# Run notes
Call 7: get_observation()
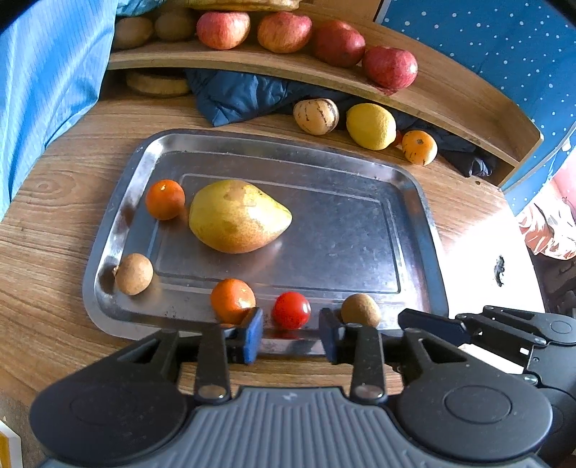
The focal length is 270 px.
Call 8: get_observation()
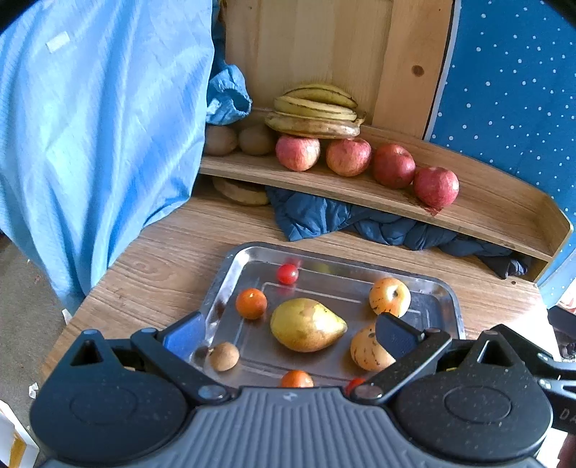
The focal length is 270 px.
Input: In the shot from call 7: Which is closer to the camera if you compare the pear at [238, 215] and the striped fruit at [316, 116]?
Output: The pear
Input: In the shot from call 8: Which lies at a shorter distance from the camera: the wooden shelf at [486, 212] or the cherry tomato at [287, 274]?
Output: The cherry tomato
